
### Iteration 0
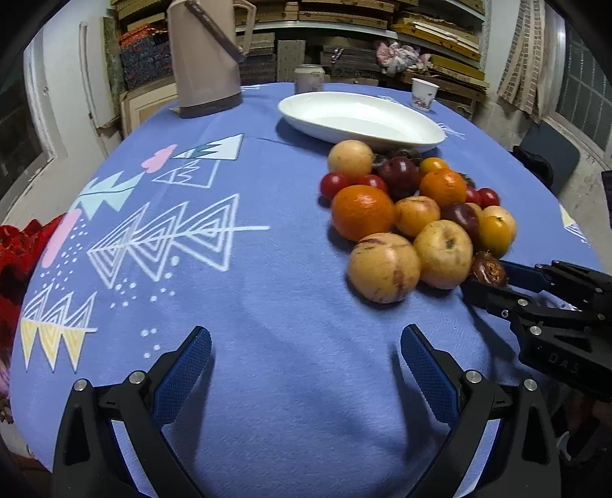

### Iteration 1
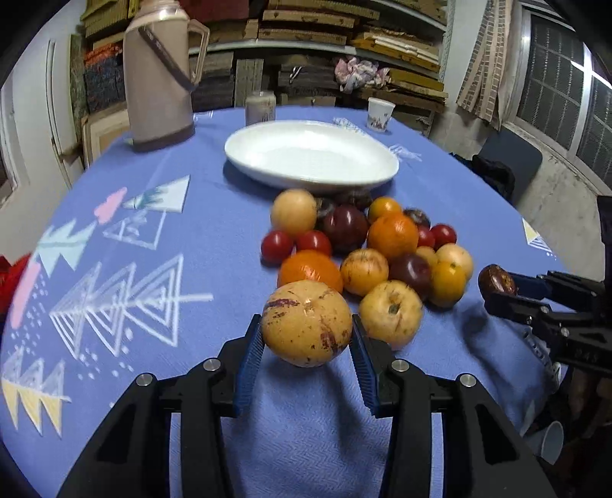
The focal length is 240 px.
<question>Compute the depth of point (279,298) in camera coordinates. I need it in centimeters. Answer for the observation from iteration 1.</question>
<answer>10.7</answer>
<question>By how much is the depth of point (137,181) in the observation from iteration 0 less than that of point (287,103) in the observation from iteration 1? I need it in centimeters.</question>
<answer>97.3</answer>
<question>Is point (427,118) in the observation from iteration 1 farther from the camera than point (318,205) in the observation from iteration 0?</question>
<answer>Yes.</answer>
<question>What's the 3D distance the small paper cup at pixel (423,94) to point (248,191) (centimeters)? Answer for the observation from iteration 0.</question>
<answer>55.5</answer>
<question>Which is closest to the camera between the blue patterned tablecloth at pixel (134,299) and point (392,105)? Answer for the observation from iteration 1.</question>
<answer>blue patterned tablecloth at pixel (134,299)</answer>
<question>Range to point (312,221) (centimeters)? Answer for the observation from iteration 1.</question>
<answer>20.2</answer>
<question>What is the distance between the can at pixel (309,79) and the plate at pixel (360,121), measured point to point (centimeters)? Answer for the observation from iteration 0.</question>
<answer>16.4</answer>
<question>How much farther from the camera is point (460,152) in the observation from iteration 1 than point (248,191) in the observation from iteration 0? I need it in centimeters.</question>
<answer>112.9</answer>
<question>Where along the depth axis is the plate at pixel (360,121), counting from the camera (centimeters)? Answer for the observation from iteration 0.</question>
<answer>34.2</answer>
